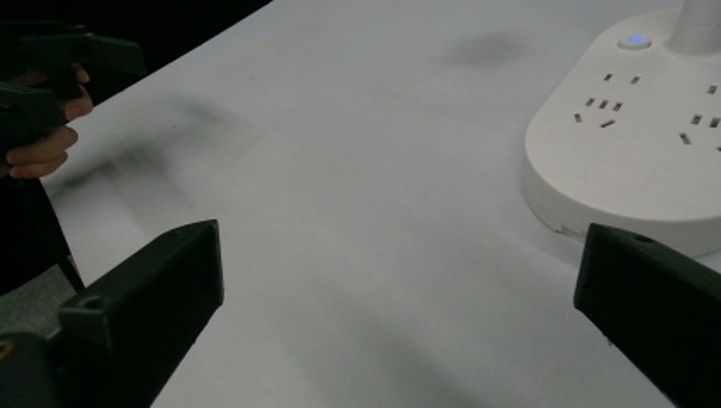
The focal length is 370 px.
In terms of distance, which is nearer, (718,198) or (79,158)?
(718,198)

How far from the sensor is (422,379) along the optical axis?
158 millimetres

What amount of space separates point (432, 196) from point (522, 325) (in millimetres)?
89

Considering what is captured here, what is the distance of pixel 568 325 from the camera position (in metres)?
0.154

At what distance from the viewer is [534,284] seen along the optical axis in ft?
0.556

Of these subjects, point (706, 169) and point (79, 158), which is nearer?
point (706, 169)

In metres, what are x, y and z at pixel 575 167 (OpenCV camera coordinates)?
(0.099, -0.017, 0.168)

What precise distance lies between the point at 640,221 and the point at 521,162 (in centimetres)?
8.1

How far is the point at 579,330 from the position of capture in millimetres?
152

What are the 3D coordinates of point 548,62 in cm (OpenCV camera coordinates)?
(13.9, -10.5, 27.2)

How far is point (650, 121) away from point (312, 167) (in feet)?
0.655

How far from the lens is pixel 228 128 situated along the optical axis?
0.350m

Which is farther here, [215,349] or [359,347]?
[215,349]

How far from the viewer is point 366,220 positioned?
225mm

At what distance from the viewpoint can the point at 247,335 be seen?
0.197 metres

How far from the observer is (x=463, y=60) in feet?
1.006

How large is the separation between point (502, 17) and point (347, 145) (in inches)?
7.63
